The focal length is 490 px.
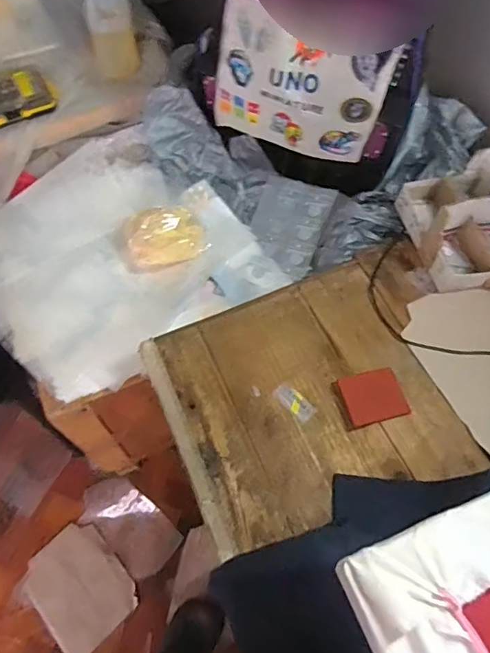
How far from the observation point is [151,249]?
919 mm

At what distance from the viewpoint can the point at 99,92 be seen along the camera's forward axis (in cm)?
99.1

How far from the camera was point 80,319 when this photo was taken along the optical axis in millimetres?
890

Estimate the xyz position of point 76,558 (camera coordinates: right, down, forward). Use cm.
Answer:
(-44.7, 61.2, 130.6)

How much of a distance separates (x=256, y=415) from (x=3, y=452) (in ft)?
3.16

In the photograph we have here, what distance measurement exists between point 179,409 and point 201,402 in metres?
0.04

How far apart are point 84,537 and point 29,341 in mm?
703

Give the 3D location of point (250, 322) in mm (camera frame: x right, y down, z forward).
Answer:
(9, -8, 837)

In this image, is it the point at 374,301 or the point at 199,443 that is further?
the point at 374,301

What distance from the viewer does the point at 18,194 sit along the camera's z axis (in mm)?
977

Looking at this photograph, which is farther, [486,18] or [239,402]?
[486,18]

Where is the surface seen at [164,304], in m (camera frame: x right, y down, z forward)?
(-0.152, -0.041, 0.907)

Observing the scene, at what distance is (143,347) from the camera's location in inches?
31.70

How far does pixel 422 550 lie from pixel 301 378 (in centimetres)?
30.8

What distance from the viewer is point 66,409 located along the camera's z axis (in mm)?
831

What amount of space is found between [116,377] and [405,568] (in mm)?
539

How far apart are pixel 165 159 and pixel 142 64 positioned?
22.7 centimetres

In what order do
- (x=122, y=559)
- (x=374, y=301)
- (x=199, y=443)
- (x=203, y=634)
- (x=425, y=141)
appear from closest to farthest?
(x=199, y=443) < (x=374, y=301) < (x=425, y=141) < (x=203, y=634) < (x=122, y=559)

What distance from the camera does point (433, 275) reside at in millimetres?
857

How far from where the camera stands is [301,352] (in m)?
0.80

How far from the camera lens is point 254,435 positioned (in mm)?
749

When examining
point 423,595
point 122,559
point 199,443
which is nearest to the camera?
point 423,595

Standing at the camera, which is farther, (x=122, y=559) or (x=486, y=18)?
(x=122, y=559)
